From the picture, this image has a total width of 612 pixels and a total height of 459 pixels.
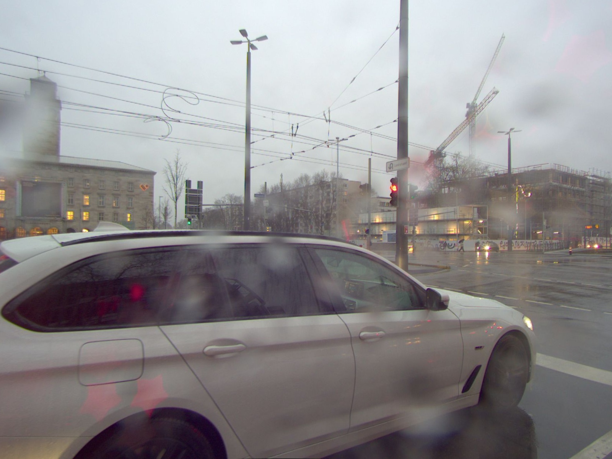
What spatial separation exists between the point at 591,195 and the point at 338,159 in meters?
38.0

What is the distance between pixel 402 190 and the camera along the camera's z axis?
15.1m

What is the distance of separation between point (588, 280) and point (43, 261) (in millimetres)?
14762

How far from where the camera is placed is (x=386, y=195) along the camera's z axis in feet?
50.4

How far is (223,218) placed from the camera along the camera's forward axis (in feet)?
7.54

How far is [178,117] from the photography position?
6.95 feet

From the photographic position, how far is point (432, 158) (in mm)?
14542

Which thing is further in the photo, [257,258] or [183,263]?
[257,258]

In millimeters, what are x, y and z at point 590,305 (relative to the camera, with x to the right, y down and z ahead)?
(5818, 1507, 8037)

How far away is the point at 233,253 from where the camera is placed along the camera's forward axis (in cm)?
220

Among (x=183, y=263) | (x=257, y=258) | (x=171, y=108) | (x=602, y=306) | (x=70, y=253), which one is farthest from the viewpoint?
(x=602, y=306)

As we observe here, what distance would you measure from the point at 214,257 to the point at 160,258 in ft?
0.98

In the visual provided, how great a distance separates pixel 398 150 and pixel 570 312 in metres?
8.75

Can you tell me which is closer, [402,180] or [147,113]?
[147,113]

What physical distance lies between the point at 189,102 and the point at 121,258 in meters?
0.85

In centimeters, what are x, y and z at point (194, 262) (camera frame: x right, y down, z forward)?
(-63, 18, 209)

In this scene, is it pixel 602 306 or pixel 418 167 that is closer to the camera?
pixel 602 306

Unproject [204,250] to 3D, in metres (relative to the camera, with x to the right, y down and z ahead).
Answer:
(-0.59, 0.12, 2.14)

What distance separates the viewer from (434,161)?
1458 centimetres

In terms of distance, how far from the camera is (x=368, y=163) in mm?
15417

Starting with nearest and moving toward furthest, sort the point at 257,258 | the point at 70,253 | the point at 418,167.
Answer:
the point at 70,253
the point at 257,258
the point at 418,167

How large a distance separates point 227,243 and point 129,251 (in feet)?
1.75

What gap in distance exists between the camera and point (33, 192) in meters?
44.6
